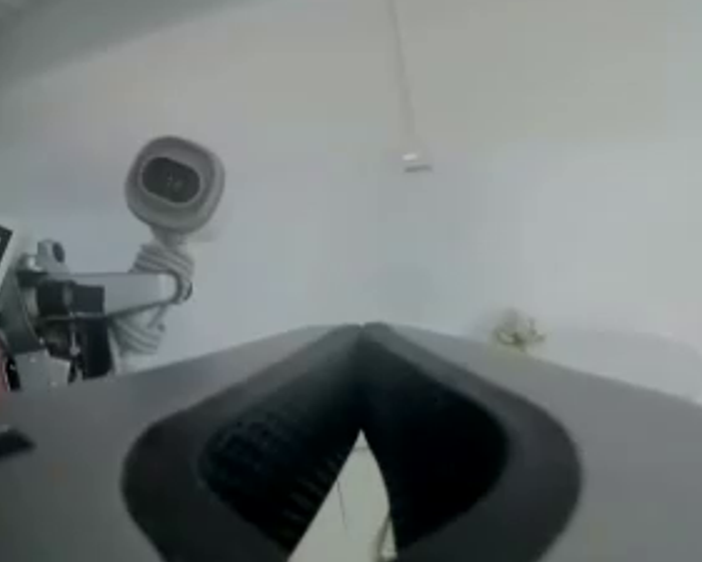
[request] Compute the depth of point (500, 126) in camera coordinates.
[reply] Roughly 108.0 centimeters from the viewpoint.
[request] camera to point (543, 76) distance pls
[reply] Approximately 101.6 centimeters.
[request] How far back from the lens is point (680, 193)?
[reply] It's 98.9 centimeters away.
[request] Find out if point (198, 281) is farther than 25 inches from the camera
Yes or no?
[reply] Yes.
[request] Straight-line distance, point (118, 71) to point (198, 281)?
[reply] The distance is about 105.2 centimeters.
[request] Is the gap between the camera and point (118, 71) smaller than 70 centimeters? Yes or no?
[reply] No.
